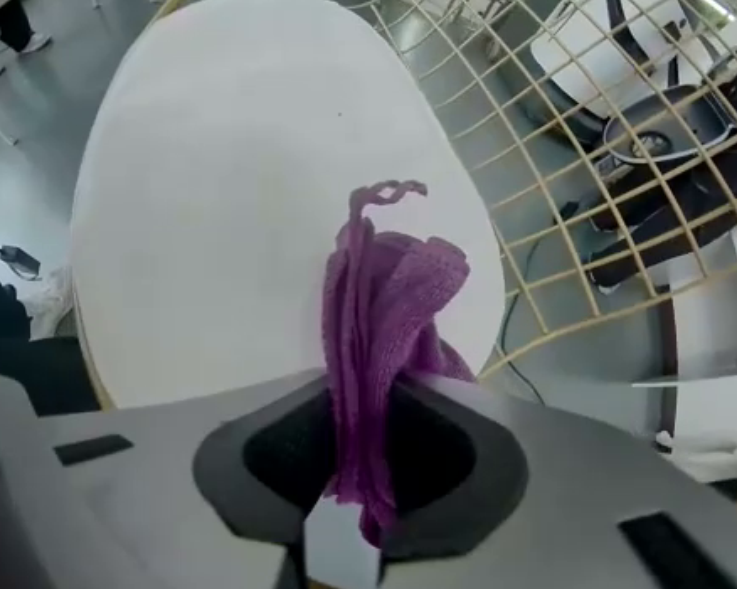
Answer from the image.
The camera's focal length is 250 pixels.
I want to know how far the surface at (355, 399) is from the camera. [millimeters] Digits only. 94
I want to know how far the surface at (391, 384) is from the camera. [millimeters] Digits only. 97
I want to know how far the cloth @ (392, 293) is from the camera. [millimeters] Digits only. 101
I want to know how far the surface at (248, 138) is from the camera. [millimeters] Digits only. 159
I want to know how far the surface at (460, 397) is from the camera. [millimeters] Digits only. 80
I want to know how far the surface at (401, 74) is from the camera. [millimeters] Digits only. 203
